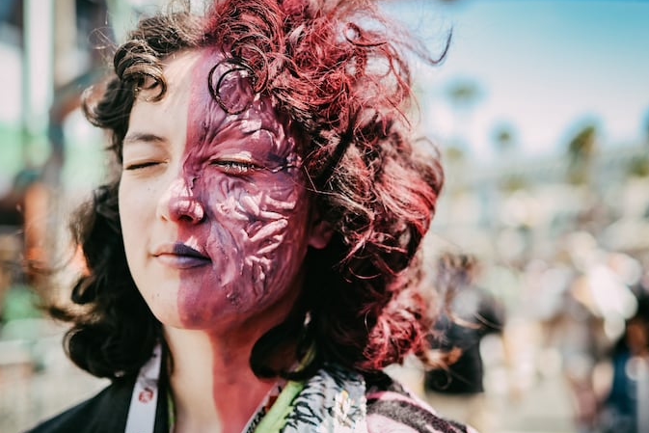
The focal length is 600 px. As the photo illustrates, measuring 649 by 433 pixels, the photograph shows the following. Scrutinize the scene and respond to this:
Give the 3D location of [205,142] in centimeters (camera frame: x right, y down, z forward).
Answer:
(-24, -15, 118)

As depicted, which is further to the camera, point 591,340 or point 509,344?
point 509,344

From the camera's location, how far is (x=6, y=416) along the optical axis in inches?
223

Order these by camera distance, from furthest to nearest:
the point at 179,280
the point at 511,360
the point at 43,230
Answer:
the point at 511,360
the point at 43,230
the point at 179,280

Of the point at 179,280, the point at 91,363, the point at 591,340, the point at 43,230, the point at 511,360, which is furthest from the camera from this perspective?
the point at 511,360

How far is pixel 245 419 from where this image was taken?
130 cm

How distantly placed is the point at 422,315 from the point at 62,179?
441cm

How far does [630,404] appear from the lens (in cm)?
612

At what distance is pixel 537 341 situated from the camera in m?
9.23

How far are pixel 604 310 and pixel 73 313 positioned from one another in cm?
518

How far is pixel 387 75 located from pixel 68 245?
101 centimetres

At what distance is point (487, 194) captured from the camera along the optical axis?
6528cm

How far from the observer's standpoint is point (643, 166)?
194 feet

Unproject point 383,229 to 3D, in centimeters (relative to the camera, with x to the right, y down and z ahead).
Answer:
(13, 3, 135)

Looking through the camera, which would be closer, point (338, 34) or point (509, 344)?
point (338, 34)

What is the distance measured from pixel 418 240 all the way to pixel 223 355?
51 cm

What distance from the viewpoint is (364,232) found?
1.30 m

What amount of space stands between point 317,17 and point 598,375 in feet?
17.0

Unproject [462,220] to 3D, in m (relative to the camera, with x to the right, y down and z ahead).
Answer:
(12.79, 0.36, 55.61)

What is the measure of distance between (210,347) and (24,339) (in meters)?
7.30

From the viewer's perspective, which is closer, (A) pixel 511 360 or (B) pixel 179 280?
(B) pixel 179 280

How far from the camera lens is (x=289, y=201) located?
1226 mm

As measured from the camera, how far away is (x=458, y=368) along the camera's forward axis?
408 centimetres
